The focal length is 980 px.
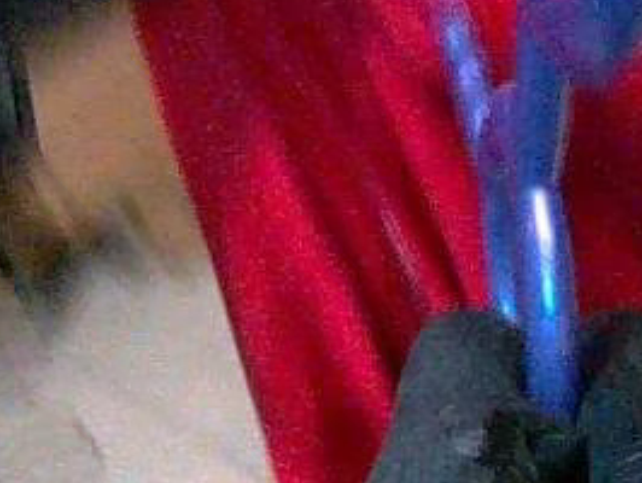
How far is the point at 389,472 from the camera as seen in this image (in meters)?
0.069

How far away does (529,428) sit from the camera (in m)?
0.070

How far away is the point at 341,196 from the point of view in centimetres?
14.5

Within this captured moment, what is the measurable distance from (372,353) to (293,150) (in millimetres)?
35

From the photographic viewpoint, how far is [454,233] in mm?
130

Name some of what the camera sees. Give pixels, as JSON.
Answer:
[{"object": "purple wire", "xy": [537, 235]}]

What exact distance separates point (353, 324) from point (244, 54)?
0.049 m

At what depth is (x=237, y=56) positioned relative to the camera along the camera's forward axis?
161 millimetres

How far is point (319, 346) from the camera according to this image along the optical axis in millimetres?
142

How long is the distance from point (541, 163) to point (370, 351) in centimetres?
5.7

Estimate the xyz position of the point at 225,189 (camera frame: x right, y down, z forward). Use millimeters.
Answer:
(-14, -8, 158)

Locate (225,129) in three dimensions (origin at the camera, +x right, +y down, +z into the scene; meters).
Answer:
(-0.015, -0.018, 0.160)

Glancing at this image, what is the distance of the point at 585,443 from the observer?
0.231 feet

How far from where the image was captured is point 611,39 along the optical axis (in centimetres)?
6.4

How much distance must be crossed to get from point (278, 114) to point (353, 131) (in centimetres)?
1.4
